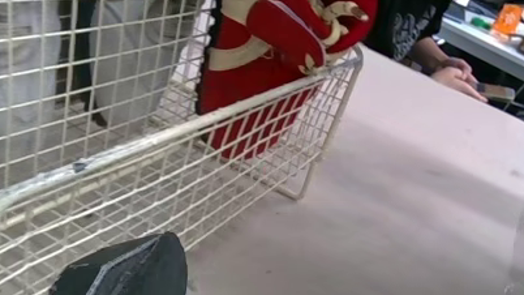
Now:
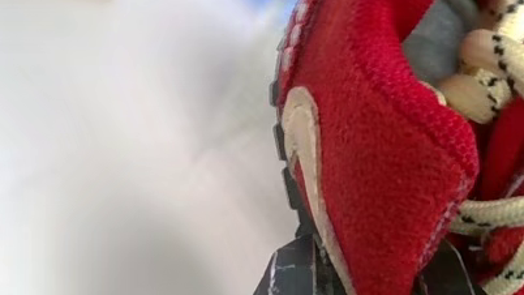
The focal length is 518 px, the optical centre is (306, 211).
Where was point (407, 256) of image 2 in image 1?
moved
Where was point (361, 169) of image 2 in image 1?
moved
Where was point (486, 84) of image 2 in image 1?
moved
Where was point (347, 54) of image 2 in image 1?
moved
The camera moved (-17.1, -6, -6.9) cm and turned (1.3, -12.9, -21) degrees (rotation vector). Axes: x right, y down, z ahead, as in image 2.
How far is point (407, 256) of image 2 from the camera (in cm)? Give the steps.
Match in image 1: it moved, so can't triangulate
Depth by eye ~ 6.4 cm
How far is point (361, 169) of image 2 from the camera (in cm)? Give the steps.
Match in image 1: it moved, so can't triangulate
Depth by eye ~ 6.4 cm
